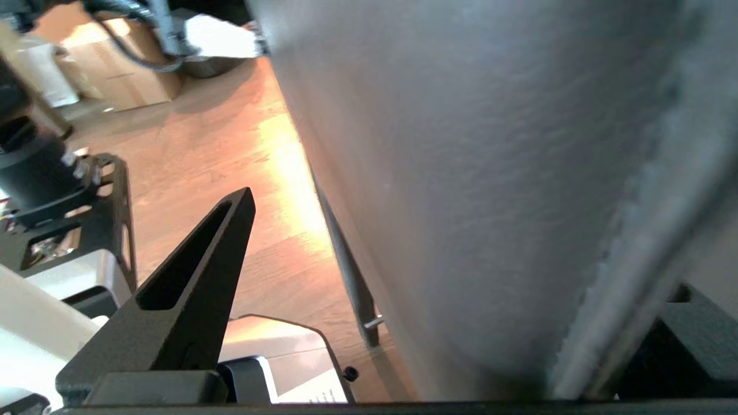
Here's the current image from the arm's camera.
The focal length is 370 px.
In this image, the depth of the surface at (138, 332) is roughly 2.8 inches.
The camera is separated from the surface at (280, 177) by 47.3 inches.
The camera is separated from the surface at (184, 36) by 10.3 inches.
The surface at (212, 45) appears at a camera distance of 10.2 inches.
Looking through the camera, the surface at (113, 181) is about 19.8 inches away.
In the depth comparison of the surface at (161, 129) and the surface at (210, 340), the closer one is the surface at (210, 340).
